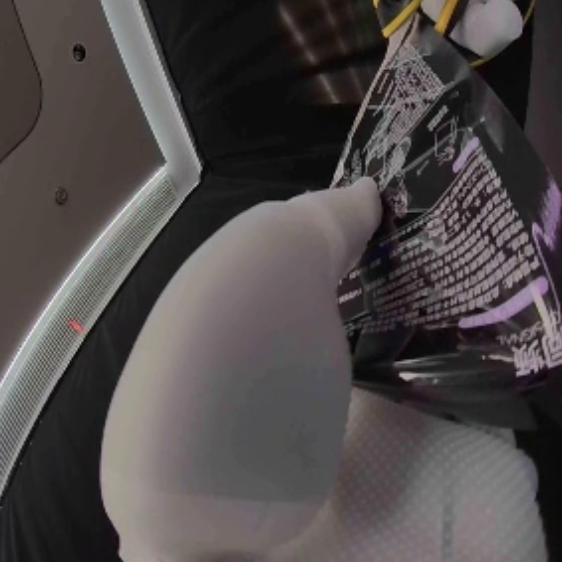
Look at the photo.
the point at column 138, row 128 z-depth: 1.21 m.
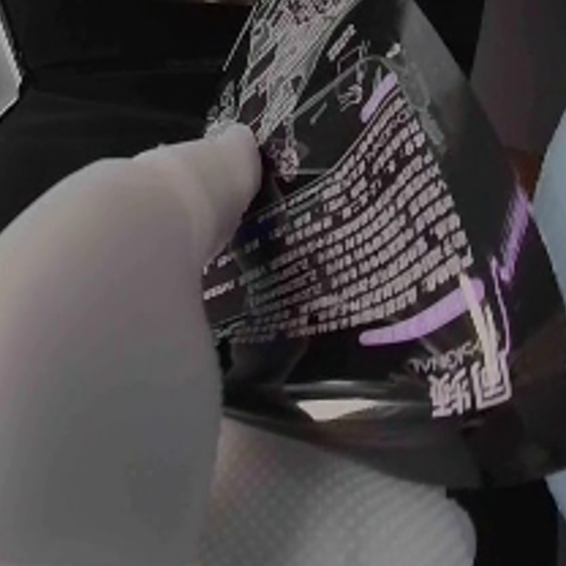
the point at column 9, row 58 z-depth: 1.11 m.
